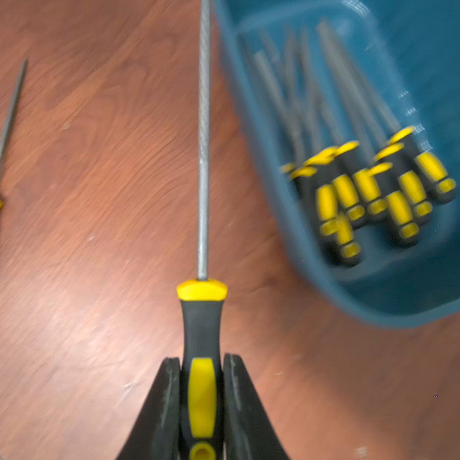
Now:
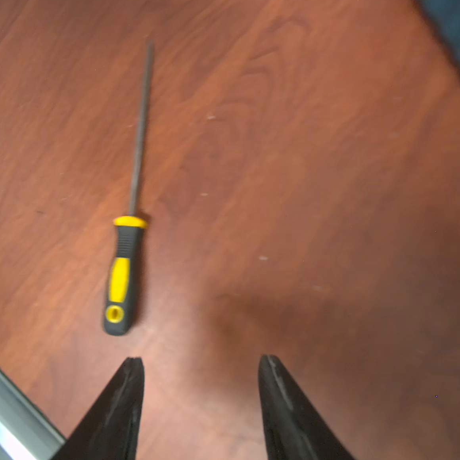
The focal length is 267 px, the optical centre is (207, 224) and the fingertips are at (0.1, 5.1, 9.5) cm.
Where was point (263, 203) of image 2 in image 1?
[97, 197]
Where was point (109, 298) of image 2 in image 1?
out of view
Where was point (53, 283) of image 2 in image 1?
out of view
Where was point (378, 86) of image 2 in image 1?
[190, 122]
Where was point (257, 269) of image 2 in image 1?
[85, 245]
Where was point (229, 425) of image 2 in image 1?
[49, 358]
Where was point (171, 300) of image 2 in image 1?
[15, 266]
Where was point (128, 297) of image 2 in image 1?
out of view
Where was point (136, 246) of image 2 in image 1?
out of view
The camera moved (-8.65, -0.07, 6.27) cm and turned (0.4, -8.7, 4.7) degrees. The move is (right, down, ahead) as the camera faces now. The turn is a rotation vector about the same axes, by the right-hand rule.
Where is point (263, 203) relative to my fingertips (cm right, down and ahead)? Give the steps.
Match in image 1: (97, 197)
Lens distortion: small
With the camera's turn undone = (97, 197) rotated by (-0.4, 8.7, -4.7) degrees = (140, 207)
Disparity in x = 140 - 263 = -123 px
Pixels from centre = 140 - 207 = -67 px
Depth = (focal length * move right - pixels from centre * move ahead) / disparity = (267 * (-8.65) - (-67) * 6.27) / (-123) = (-2309.55 - (-420.09)) / (-123) = -1889.46 / (-123) = 15.4 cm
Right of the camera = (x - centre x) * depth / focal length = (263 - 207) * 15.4 / 267 = 3.2 cm
Down from the camera = (y - centre y) * depth / focal length = (203 - 224) * 15.4 / 267 = -1.2 cm
From the fingertips = (right, down, depth) - fingertips = (3.2, -1.2, 15.4) - (0.1, 5.1, 9.5) = (3.1, -6.3, 5.9) cm
Between the fingers? no
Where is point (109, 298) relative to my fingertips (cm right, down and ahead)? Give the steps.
Match in image 1: out of view, so can't triangulate
Estimated depth ≈ 14.6 cm
Right of the camera ≈ -5.4 cm
Down from the camera ≈ 3.8 cm
From the fingertips = (right, down, depth) - fingertips = (-5.4, 3.8, 14.6) - (0.1, 5.1, 9.5) = (-5.5, -1.3, 5.1) cm
Between the fingers? no
